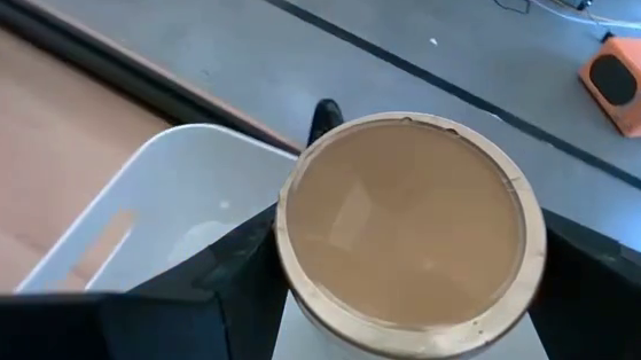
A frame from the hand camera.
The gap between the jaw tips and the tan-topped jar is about 2.7 cm.
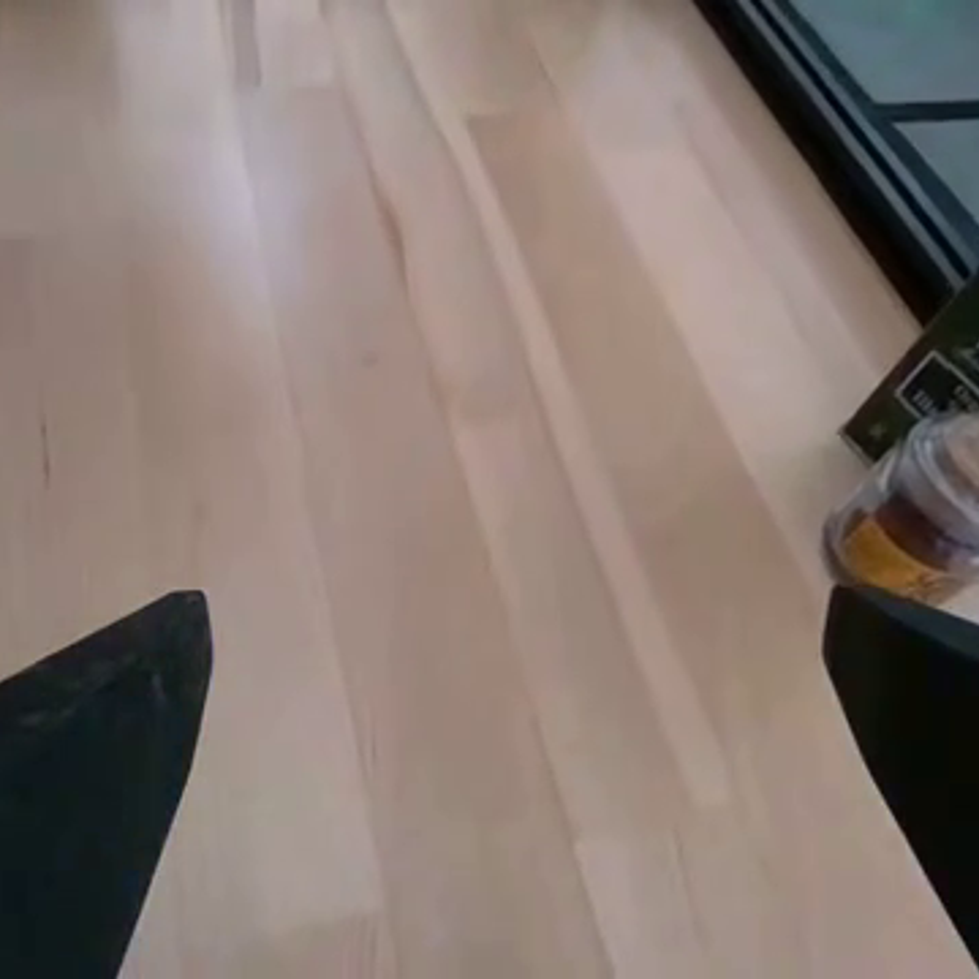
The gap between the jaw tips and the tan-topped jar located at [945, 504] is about 17.3 cm.
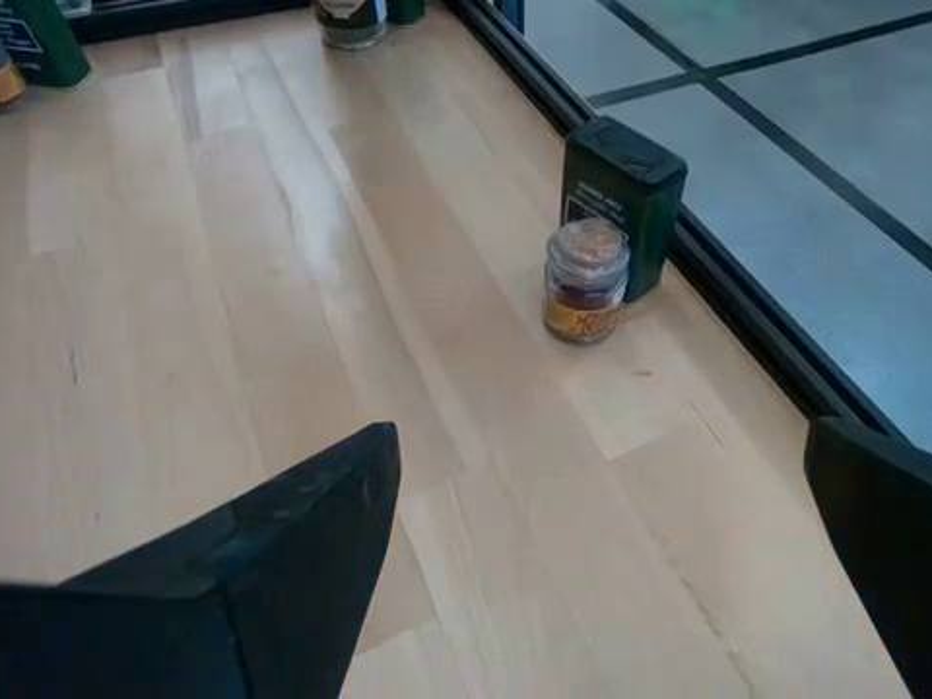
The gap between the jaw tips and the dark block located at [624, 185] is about 21.7 cm.
